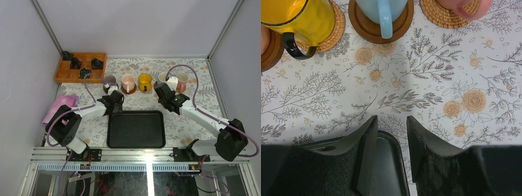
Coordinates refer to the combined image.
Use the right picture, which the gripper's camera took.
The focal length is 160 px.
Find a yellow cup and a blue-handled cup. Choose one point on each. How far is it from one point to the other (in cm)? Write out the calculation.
Yellow cup: pixel (301, 18), depth ≈ 18.9 cm
Blue-handled cup: pixel (381, 9), depth ≈ 17.0 cm
Gap across the image ≈ 9.7 cm
Depth gap = 18.9 - 17.0 = 1.9 cm
Straight-line distance = √(gap across the image² + depth gap²) = √(9.7² + 1.9²) = 9.9 cm
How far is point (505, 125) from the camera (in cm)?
27.0
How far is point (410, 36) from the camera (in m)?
0.272
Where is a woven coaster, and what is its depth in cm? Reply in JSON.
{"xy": [440, 12], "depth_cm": 26.5}
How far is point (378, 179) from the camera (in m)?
0.274
